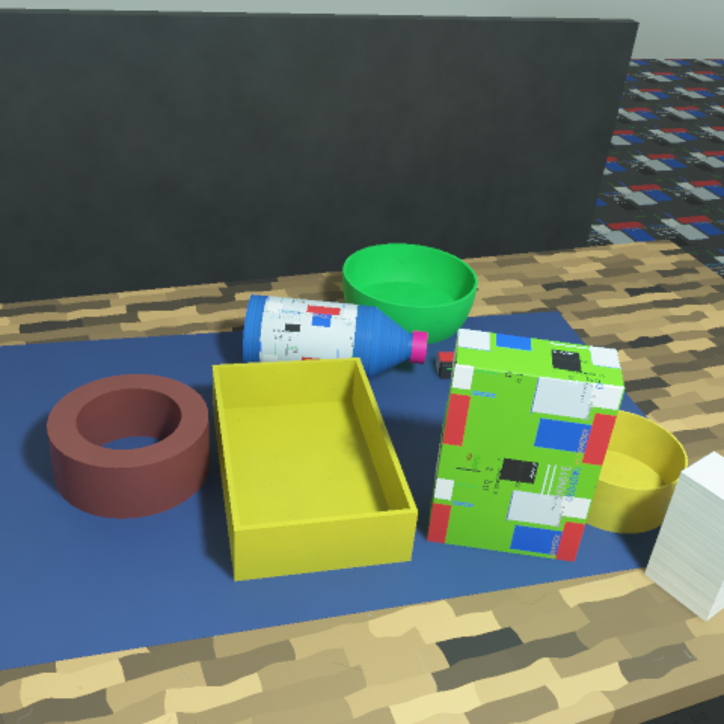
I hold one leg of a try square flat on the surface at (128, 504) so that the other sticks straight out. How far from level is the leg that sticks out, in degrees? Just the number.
0
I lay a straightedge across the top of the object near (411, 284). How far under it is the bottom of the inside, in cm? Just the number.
4
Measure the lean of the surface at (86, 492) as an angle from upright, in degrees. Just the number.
0
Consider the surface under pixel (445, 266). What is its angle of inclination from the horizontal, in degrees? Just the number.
85
